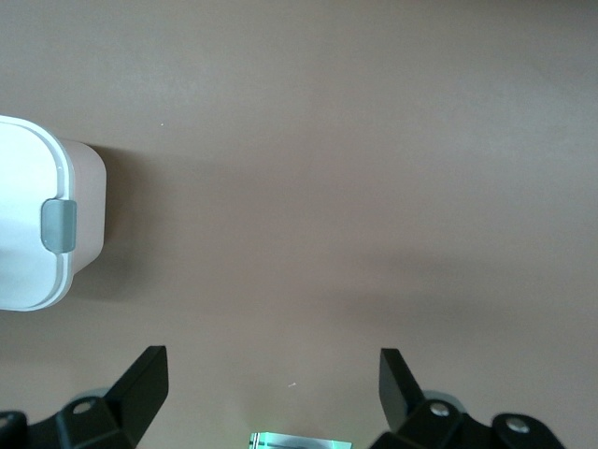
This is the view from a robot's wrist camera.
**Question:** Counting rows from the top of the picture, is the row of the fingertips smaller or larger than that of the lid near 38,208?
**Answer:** The row number is larger for the fingertips.

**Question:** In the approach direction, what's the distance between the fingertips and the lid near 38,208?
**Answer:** 27.4 centimeters along the approach axis.

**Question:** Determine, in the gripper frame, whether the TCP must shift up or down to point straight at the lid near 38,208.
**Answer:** Go up.

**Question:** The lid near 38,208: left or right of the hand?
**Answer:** Looks like left.

